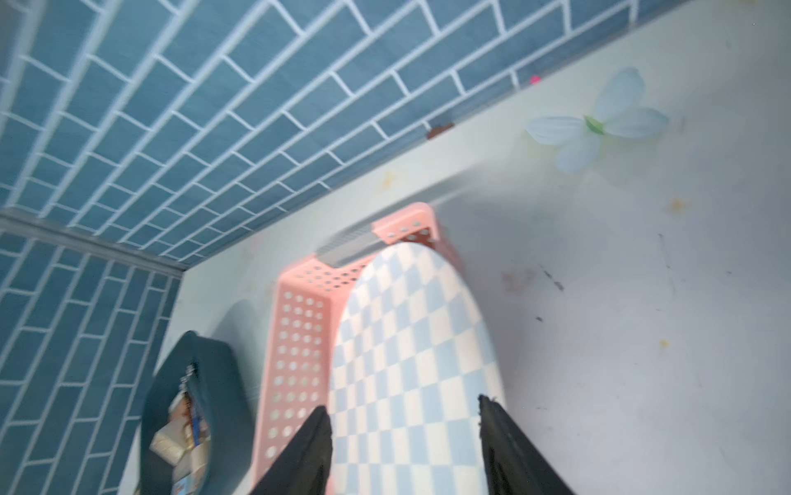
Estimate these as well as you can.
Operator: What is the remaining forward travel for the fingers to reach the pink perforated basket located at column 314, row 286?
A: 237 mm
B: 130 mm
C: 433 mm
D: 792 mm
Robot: A: 237 mm
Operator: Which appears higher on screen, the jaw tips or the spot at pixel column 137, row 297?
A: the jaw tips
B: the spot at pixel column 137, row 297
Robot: B: the spot at pixel column 137, row 297
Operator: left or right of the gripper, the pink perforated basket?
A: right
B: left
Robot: B: left
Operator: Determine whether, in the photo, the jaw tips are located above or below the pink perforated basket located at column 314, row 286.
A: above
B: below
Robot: B: below
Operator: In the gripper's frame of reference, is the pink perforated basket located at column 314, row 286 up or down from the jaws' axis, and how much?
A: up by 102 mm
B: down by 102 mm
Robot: B: down by 102 mm
